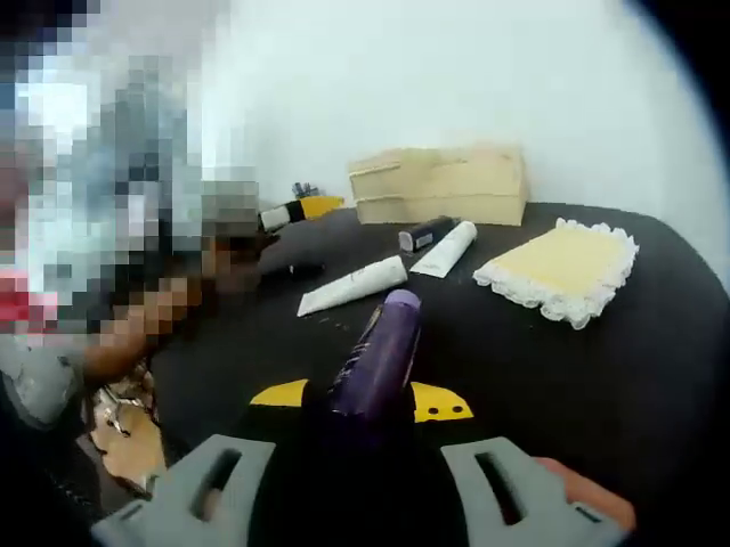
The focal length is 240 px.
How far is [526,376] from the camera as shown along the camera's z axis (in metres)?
0.11

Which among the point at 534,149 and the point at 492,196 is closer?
the point at 492,196

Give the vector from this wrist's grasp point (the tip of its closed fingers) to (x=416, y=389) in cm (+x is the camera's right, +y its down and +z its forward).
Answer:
(1.3, -0.4, -3.1)

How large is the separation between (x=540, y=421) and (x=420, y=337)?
103mm

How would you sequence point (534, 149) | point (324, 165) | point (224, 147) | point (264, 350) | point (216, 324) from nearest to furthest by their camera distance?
point (264, 350)
point (216, 324)
point (534, 149)
point (324, 165)
point (224, 147)

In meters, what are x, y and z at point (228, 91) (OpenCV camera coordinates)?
(-0.809, -1.095, 0.973)

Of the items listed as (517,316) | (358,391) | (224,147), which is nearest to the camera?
(358,391)

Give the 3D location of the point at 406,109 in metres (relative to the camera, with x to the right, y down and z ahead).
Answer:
(0.117, -0.437, 0.531)

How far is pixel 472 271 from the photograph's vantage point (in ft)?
0.77

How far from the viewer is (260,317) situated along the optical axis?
24.8cm

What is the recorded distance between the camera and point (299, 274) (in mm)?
346

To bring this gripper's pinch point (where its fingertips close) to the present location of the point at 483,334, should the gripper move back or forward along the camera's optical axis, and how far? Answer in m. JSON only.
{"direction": "forward", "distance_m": 0.022}

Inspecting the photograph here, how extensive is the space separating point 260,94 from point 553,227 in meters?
1.23

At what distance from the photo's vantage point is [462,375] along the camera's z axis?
0.12m

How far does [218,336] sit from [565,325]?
1.055 feet

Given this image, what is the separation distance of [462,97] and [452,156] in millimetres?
164

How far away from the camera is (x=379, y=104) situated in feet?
1.86

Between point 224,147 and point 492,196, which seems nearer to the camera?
point 492,196

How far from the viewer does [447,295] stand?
0.21m

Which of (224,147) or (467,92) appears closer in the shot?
(467,92)

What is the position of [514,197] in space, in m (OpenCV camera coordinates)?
(0.235, -0.117, 0.307)

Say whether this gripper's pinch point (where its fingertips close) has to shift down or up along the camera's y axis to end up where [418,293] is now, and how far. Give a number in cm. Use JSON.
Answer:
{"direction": "up", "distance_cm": 3.6}

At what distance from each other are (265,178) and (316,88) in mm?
588

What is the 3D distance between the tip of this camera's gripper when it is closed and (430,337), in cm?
5.2

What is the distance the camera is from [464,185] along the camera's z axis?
40.9 centimetres

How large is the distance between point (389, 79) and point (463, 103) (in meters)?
0.22

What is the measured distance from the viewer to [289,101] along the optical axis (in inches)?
29.74
